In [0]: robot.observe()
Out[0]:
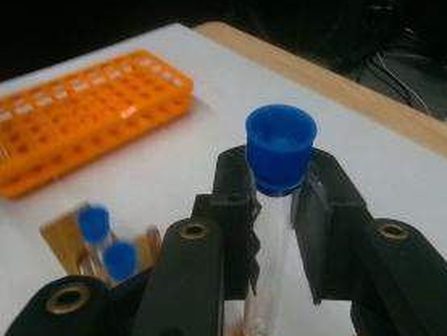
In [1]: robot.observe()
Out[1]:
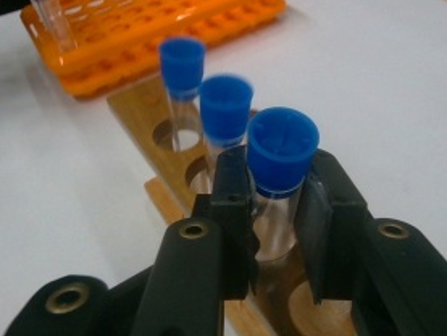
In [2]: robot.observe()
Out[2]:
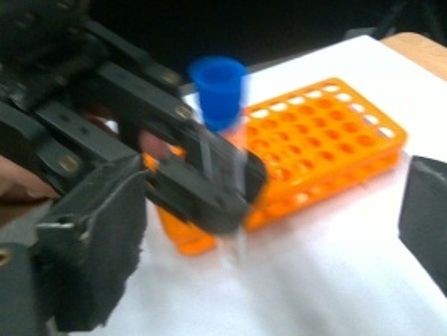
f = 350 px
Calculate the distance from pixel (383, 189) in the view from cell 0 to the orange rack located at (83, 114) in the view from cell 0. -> 33.5 cm
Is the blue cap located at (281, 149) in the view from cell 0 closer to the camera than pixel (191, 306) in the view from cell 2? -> Yes
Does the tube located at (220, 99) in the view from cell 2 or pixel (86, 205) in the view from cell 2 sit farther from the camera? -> The tube located at (220, 99) in the view from cell 2
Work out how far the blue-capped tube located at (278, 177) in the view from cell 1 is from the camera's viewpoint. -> 7.3 cm
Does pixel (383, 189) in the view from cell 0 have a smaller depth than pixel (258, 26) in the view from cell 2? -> Yes
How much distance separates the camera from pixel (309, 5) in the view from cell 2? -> 123.5 cm
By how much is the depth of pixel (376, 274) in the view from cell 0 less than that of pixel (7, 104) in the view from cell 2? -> 8.0 cm
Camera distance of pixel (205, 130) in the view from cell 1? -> 9.2 cm
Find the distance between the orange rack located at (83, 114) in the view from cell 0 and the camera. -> 39.0 cm
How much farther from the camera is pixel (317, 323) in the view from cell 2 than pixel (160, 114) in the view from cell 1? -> 10.7 cm
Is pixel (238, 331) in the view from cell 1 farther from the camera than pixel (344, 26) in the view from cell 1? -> No
